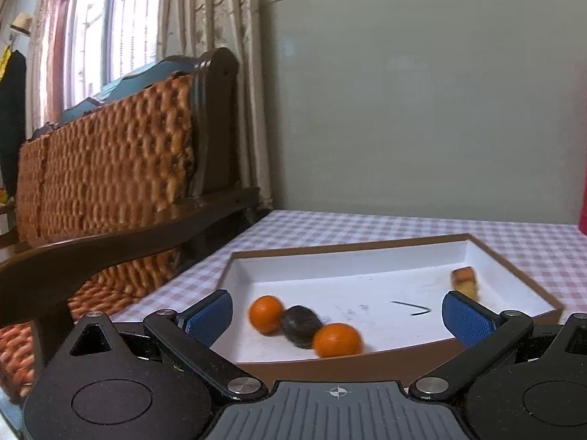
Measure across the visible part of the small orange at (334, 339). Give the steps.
True size ≈ 4.0 cm
Edges: (312, 342), (361, 337)
Apparent size = √((361 - 312)² + (342 - 337)²) = 49 px
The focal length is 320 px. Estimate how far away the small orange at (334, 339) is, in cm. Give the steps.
Distance from the camera = focal length · true size / apparent size = 320 · 4.0 / 49 = 26.1 cm
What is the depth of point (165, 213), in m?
0.53
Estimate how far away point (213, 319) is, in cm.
11.3
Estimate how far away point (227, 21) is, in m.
0.65
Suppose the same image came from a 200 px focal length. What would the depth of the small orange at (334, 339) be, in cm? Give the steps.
Distance from the camera = focal length · true size / apparent size = 200 · 4.0 / 49 = 16.3 cm
